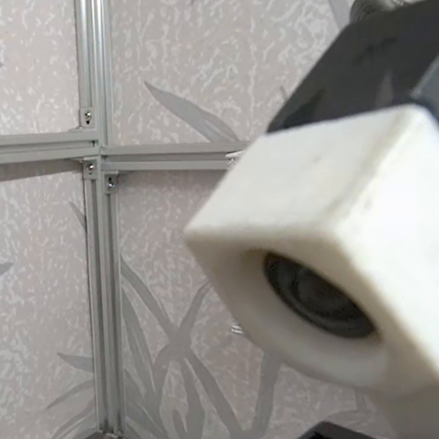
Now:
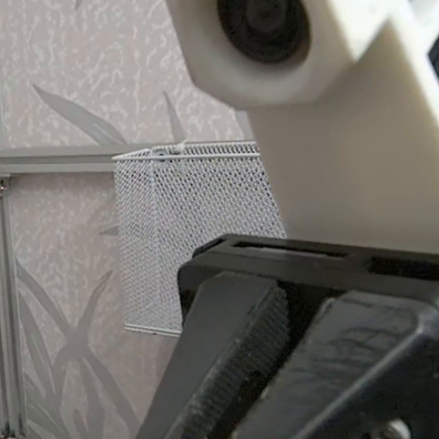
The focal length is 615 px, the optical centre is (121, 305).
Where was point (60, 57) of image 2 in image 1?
[173, 54]
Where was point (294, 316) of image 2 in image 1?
moved
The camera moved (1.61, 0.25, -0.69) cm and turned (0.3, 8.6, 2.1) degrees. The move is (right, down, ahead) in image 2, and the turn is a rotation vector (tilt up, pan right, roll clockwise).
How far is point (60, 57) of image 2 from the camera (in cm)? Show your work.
In image 1: (173, 54)
Lens distortion: small, but non-square pixels can throw off triangulation
Estimated depth ≈ 77.7 cm
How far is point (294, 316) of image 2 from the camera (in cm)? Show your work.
In image 1: it moved, so can't triangulate
Estimated depth ≈ 14.2 cm
